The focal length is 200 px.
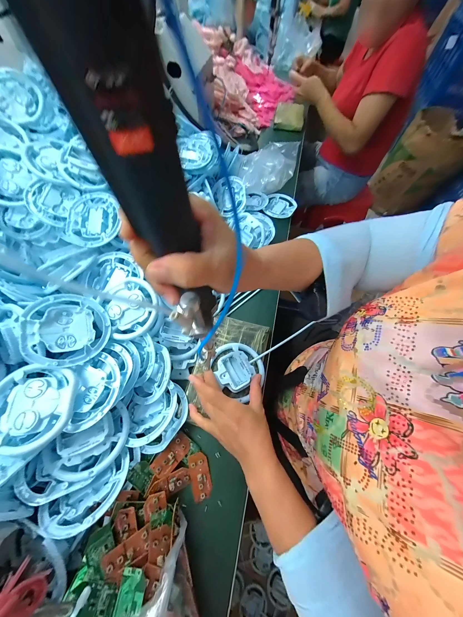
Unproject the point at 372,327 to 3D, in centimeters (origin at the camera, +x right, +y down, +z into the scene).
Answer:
(14.4, 1.9, 20.4)

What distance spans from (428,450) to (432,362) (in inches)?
2.51

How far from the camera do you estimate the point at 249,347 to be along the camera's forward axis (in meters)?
0.379

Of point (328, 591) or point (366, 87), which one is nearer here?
point (328, 591)

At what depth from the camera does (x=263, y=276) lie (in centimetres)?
20.9

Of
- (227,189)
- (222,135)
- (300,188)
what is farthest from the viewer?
(300,188)

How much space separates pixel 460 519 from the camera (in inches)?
4.81

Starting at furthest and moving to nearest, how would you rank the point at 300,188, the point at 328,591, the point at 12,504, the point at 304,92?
1. the point at 300,188
2. the point at 304,92
3. the point at 12,504
4. the point at 328,591

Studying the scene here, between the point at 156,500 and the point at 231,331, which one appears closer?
the point at 156,500

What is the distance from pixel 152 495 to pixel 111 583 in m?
0.085

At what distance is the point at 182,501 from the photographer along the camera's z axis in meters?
0.302

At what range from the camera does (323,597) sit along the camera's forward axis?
0.195 m

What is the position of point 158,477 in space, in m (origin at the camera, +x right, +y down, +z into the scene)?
(-0.106, 0.248, 0.293)

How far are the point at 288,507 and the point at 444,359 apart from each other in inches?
9.51

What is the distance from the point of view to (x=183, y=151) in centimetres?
48.4

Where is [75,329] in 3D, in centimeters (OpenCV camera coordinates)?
(-23.1, 3.1, 29.6)

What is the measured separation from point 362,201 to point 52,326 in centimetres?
154.5

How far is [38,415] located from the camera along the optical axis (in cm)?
24.6

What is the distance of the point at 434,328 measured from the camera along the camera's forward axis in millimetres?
166

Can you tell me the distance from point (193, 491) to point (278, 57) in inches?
72.00

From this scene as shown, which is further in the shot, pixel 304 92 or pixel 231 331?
pixel 304 92

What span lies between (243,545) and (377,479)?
104.6cm

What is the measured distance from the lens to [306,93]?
0.795 m
